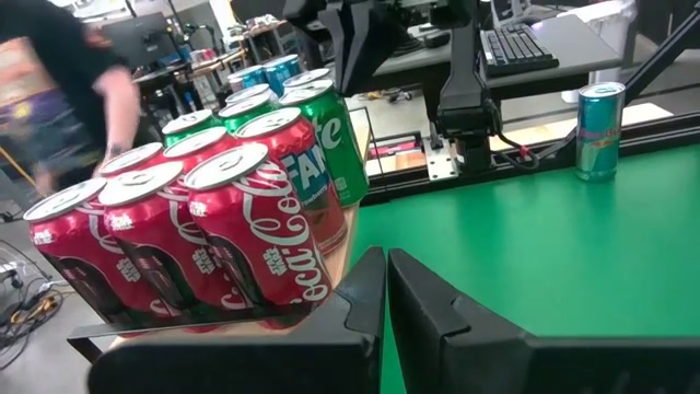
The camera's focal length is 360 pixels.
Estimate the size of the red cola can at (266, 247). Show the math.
Real span ≈ 10.8 cm
Edges: (220, 154), (294, 302)
Apparent span = √((294 - 220)² + (302 - 154)²) = 165 px
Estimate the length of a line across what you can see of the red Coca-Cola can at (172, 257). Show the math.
Real span ≈ 11.5 cm
Edges: (133, 172), (201, 320)
Apparent span = √((201 - 133)² + (320 - 172)²) = 163 px
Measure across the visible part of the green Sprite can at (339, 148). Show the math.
Real span ≈ 12.6 cm
Edges: (302, 87), (366, 191)
Apparent span = √((366 - 302)² + (191 - 87)²) = 122 px
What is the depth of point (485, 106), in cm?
54.5
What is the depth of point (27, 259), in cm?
287.1
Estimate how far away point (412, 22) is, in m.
0.343
